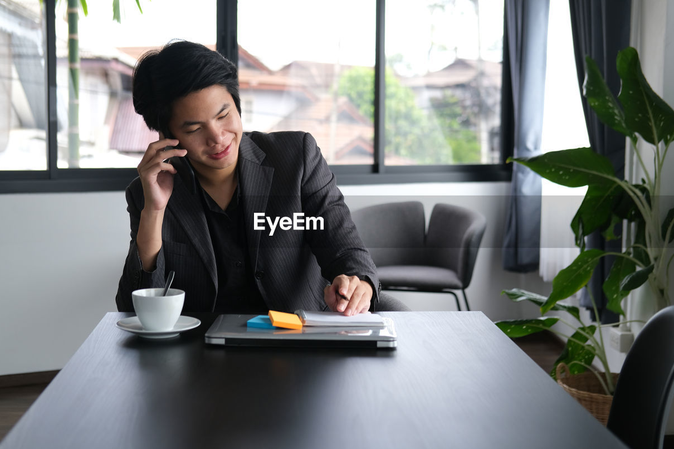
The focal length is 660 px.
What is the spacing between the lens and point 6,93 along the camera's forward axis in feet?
10.7

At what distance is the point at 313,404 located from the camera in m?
0.96

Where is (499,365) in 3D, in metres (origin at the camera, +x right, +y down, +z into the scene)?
(0.28, 0.24, 1.14)

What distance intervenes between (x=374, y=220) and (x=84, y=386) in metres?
2.71

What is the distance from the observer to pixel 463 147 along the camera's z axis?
423cm

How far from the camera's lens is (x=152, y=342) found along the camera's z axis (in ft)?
4.20

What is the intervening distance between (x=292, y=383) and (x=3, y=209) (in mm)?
2639

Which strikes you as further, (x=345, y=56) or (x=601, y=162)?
(x=345, y=56)

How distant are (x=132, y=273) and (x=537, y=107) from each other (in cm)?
286

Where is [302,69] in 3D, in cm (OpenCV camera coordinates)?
(-21, -93, 394)

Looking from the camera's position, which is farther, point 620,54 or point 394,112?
point 394,112

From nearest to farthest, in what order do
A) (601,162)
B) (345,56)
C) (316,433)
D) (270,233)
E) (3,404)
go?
1. (316,433)
2. (270,233)
3. (601,162)
4. (3,404)
5. (345,56)

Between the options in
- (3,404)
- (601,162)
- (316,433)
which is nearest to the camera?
(316,433)

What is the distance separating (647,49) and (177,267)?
1989mm

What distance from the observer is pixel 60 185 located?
3.32m

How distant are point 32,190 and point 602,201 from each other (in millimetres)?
2612

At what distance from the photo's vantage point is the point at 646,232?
228 cm

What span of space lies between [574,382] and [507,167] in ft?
6.29

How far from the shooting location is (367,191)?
155 inches

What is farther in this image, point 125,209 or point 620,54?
point 125,209

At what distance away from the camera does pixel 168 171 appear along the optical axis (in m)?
1.76

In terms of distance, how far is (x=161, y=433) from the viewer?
0.86m

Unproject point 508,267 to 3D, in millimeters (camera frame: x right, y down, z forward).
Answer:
(1043, 258, 3979)
